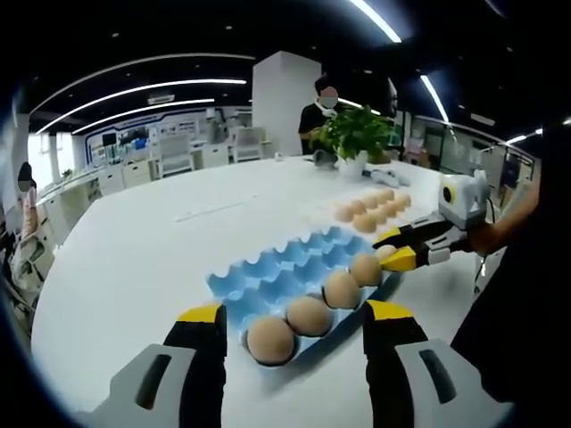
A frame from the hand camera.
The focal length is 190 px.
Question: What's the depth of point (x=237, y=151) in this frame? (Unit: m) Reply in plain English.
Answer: Point (x=237, y=151) has a depth from the camera of 2.606m.

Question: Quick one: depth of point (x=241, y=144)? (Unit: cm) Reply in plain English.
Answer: The distance from the camera to point (x=241, y=144) is 261.1cm.

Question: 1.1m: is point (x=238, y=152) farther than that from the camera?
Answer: yes

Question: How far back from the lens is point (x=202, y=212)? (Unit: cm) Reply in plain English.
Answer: Along the camera's viewing axis, point (x=202, y=212) is 45.7cm out.

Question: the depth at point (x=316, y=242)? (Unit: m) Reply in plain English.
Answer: The estimated depth of point (x=316, y=242) from the camera is 0.308m.

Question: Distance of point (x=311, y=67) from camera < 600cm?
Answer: yes

